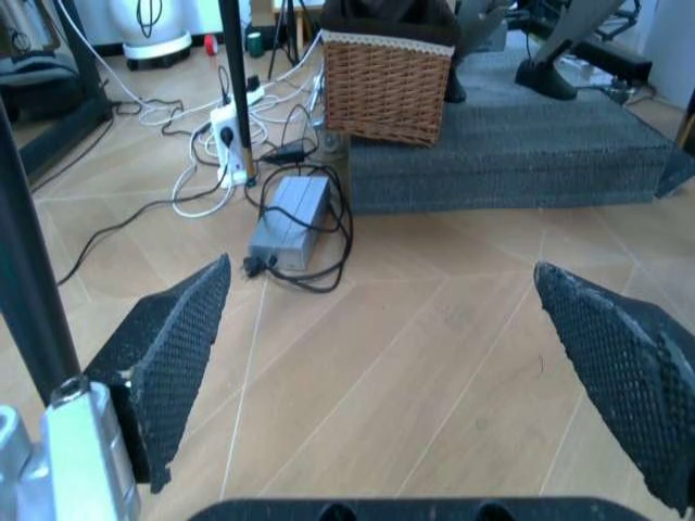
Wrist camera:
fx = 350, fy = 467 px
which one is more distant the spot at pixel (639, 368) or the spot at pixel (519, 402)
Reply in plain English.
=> The spot at pixel (519, 402) is deeper.
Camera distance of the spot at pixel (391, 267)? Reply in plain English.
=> It's about 0.78 m away.
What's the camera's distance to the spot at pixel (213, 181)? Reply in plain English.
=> Approximately 1.11 m.
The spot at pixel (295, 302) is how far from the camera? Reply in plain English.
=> 0.73 m, roughly.
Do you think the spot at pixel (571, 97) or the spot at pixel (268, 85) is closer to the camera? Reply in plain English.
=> The spot at pixel (571, 97) is closest.
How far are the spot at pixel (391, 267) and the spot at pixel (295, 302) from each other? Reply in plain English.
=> roughly 0.22 m
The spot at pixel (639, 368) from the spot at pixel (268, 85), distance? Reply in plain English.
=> Somewhere around 1.80 m.
